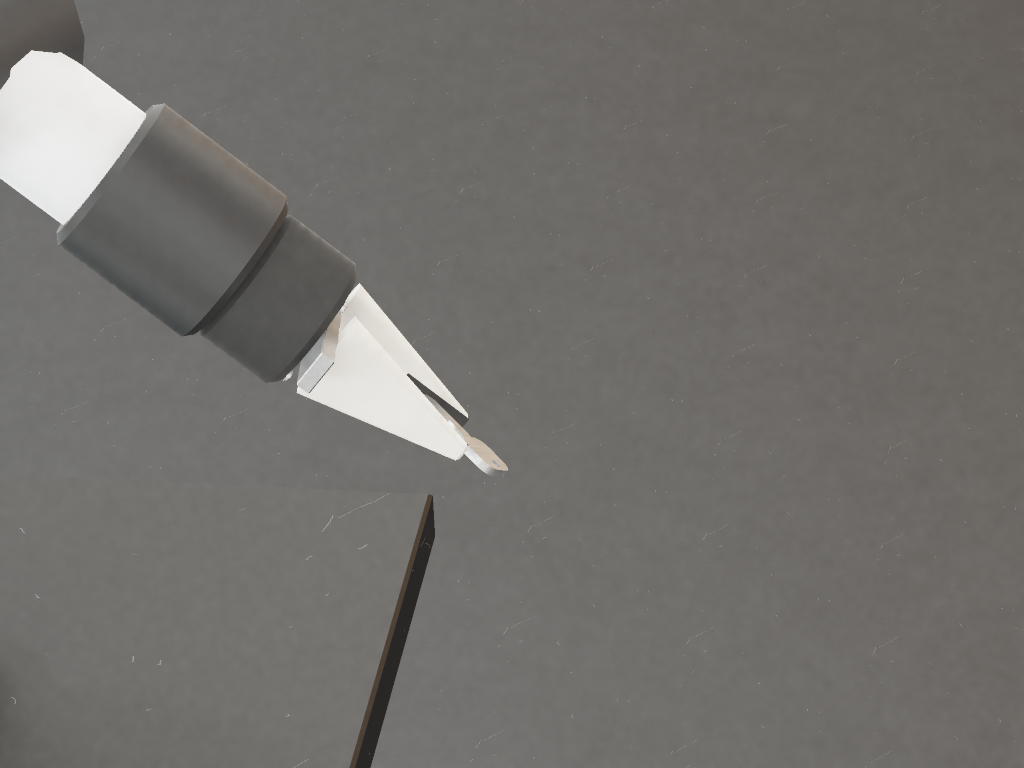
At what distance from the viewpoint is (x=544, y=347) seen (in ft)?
10.370

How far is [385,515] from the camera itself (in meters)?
1.662

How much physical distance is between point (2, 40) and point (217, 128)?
241.6 cm

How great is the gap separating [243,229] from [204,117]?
95.92 inches

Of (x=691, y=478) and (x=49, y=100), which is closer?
(x=49, y=100)

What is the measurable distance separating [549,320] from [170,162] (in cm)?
202.5

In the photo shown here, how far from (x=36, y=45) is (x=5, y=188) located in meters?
2.323

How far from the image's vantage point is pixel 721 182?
343.3 centimetres

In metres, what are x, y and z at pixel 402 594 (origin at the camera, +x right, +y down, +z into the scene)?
(-0.053, 0.103, 1.605)

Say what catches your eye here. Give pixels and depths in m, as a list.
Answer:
- key (475, 447): 1.236 m

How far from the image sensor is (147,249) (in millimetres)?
1186

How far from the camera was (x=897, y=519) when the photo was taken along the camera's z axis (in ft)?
9.479

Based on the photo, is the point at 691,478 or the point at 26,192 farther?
the point at 691,478

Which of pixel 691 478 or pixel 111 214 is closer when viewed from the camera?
pixel 111 214

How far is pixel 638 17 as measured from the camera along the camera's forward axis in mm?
3782

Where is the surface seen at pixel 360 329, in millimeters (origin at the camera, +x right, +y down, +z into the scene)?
(-55, -20, 1201)

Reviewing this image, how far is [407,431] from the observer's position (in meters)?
1.216

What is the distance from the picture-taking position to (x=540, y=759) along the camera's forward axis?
2.618 m
